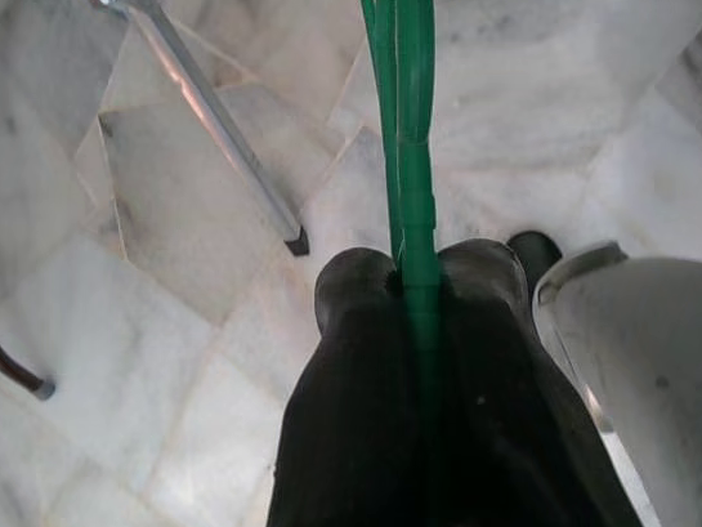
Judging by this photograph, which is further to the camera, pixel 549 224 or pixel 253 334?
pixel 253 334

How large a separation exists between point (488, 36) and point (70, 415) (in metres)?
0.760

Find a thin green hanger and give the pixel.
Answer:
(406, 95)

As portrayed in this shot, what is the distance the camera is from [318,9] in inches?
24.27

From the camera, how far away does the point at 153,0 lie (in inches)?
14.95

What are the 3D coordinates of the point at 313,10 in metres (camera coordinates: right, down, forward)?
(-0.045, -0.305, 0.618)

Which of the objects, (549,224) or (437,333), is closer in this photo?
(437,333)

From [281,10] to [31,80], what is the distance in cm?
37.6

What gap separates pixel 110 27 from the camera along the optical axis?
0.679 metres

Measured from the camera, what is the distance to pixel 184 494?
727 mm

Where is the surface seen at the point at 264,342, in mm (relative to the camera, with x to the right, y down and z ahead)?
(-111, 102, 675)

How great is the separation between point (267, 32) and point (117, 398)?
1.751 feet

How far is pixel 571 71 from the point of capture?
565mm

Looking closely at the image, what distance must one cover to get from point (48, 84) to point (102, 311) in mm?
322

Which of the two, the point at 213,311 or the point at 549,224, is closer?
the point at 549,224

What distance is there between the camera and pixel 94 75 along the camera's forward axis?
0.694 meters

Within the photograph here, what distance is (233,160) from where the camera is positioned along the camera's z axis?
0.505 meters

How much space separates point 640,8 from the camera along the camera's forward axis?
54.5 cm
